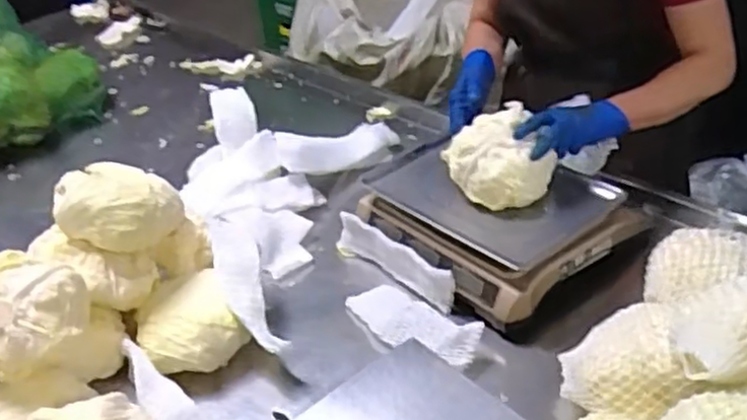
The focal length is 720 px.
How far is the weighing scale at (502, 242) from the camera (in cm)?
114.0
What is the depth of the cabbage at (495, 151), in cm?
106.9
